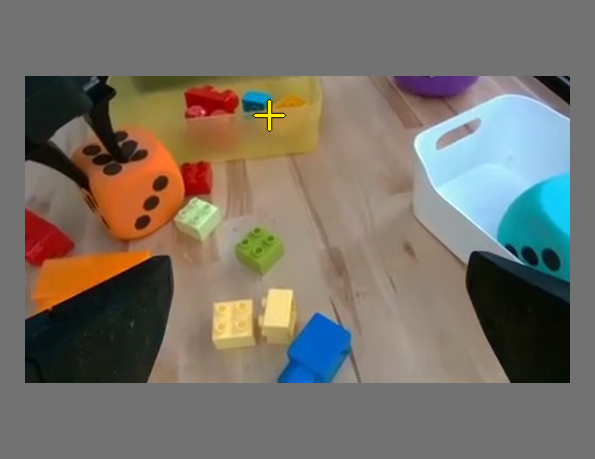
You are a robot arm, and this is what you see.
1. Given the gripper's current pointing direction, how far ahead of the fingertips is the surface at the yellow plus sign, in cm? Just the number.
34.0
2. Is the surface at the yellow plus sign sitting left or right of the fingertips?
left
